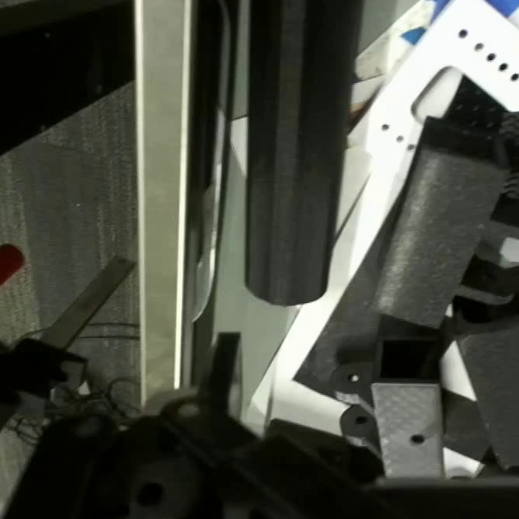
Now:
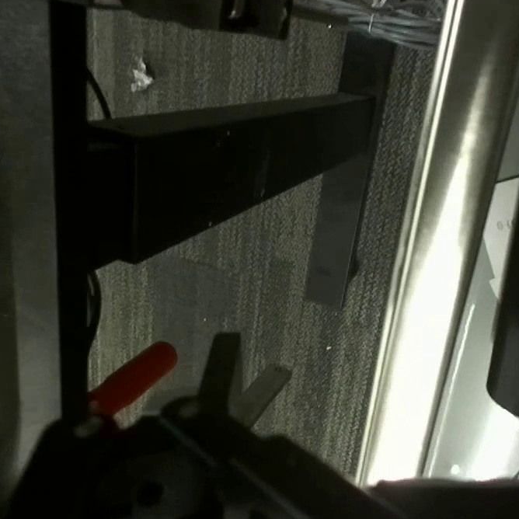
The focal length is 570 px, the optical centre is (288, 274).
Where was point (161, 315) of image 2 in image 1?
[31, 202]
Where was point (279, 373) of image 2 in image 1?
[122, 264]
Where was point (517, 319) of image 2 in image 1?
[249, 229]
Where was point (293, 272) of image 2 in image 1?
hidden
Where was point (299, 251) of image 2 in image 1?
hidden
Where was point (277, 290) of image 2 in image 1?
hidden
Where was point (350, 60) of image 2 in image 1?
out of view
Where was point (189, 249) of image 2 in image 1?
[51, 133]
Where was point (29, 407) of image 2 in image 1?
out of view
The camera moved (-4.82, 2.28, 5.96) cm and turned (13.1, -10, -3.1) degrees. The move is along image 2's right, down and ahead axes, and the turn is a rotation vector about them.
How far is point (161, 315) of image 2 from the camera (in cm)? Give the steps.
In image 1: (31, 202)
Lens distortion: small
With the camera's turn undone = (31, 202) rotated by (-13.1, 10, 3.1) degrees = (145, 323)
Shift in x = 145 − 161 = -16 px
Pixels from centre = 145 − 288 = -143 px
Depth = (focal length × move right − pixels from centre × move ahead) ÷ shift = (570 × (-4.82) − (-143) × 5.96) ÷ (-16) = (-2747.4 − (-852.28)) ÷ (-16) = -1895.12 ÷ (-16) = 118.4 cm
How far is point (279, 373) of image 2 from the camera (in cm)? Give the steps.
In image 1: (122, 264)
Lens distortion: small
With the camera's turn undone = (122, 264) rotated by (-13.1, 10, 3.1) degrees = (221, 388)
Shift in x = 221 − 279 = -58 px
Pixels from centre = 221 − 288 = -67 px
Depth = (focal length × move right − pixels from centre × move ahead) ÷ shift = (570 × (-4.82) − (-67) × 5.96) ÷ (-58) = (-2747.4 − (-399.32)) ÷ (-58) = -2348.08 ÷ (-58) = 40.5 cm
